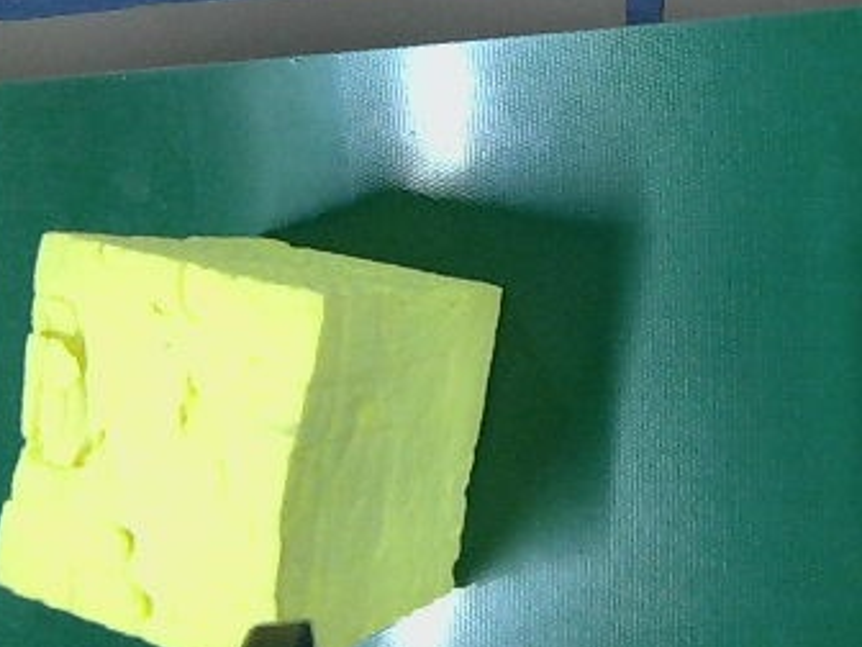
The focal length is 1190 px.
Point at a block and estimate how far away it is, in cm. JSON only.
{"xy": [255, 406], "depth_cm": 18.8}
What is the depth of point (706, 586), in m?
0.212
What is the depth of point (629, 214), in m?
0.221
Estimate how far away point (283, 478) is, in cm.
18.5
